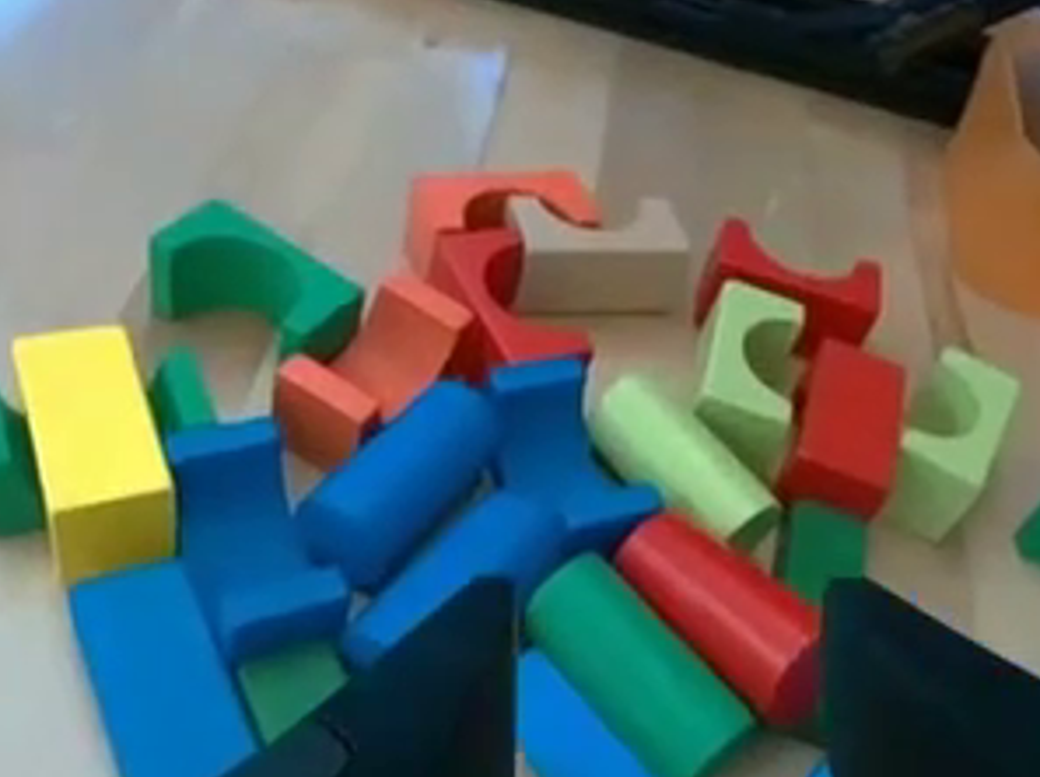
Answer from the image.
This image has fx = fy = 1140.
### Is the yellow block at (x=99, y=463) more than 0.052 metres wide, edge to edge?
nope

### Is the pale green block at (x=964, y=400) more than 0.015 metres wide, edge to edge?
yep

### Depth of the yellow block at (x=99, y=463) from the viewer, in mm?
~279 millimetres

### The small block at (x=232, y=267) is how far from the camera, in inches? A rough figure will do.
~14 inches

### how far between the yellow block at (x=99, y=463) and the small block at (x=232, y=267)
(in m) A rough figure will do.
~0.10 metres

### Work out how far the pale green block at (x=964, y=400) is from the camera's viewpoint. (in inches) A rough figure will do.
~15 inches

